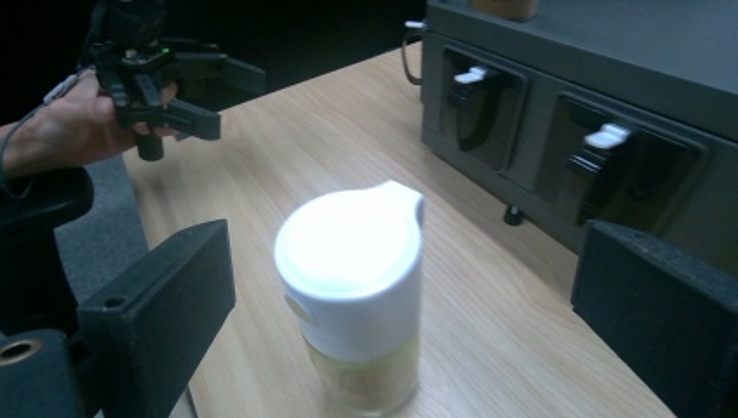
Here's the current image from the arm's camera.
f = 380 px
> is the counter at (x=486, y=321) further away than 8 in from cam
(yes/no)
yes
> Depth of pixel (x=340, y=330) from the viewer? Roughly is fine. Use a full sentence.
Judging by eye, pixel (x=340, y=330) is 7 in from the camera.
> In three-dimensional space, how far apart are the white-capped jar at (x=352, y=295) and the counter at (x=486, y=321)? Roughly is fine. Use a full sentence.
In the real scene, the white-capped jar at (x=352, y=295) and the counter at (x=486, y=321) are separated by 6 in, point to point.
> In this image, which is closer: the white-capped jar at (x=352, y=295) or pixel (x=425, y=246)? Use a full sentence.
When the white-capped jar at (x=352, y=295) and pixel (x=425, y=246) are compared by distance to the camera, the closer is the white-capped jar at (x=352, y=295).
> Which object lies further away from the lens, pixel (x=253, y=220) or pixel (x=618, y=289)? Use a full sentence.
Of pixel (x=253, y=220) and pixel (x=618, y=289), the one farther from the camera is pixel (x=253, y=220).
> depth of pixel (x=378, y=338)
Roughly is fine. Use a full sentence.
Measured from the camera, pixel (x=378, y=338) is 7 in away.
